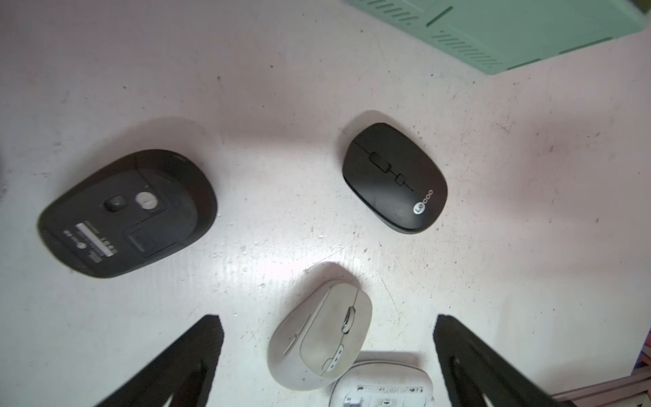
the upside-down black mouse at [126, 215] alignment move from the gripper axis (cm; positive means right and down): [-11.4, -2.3]
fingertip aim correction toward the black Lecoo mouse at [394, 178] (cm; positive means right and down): [5.0, -2.6]
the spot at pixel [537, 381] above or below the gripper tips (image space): below
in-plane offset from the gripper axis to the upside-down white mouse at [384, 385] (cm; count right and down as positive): [5.4, 15.6]
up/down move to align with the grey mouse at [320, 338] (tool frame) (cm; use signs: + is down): 7.9
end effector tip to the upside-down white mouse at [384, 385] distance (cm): 17.4
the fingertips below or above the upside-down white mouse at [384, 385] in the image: above
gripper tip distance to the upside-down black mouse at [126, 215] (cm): 12.7
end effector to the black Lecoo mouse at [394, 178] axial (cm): 9.5
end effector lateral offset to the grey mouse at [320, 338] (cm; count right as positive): -0.5
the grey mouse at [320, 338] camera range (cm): 17.4
